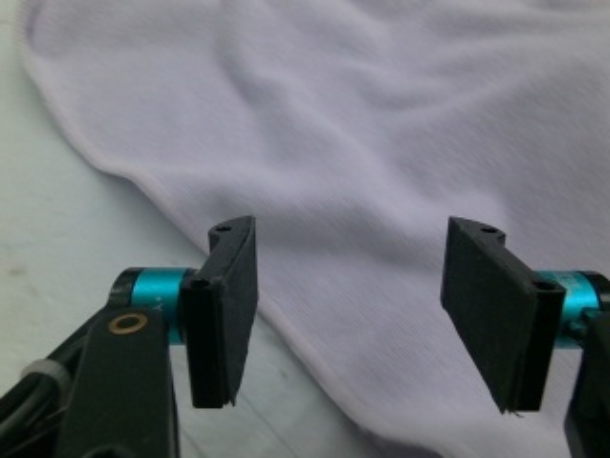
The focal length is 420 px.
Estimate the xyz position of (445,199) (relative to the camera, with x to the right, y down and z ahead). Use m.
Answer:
(0.062, -0.013, 0.181)

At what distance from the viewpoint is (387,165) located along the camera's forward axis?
18.9 cm

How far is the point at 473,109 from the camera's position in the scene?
0.647ft

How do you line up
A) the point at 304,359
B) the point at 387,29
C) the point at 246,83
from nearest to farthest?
the point at 304,359, the point at 246,83, the point at 387,29

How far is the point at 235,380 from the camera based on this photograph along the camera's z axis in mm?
80

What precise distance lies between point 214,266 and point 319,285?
8.2cm

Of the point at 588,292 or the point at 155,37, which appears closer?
the point at 588,292

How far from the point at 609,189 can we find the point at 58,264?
22.6cm

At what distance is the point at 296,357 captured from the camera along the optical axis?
14.3 centimetres

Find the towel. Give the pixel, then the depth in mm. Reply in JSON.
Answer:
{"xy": [403, 123], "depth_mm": 201}

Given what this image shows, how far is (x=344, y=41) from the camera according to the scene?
23.4cm

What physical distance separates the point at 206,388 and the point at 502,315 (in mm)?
57

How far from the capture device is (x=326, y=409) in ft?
0.44

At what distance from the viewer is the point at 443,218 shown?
0.17 metres

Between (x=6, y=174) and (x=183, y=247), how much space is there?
8.6cm

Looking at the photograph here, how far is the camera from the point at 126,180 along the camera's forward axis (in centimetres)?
17.8

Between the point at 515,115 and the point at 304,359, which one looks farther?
the point at 515,115

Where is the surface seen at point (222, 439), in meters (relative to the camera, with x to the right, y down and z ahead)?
(-0.026, 0.066, 0.129)
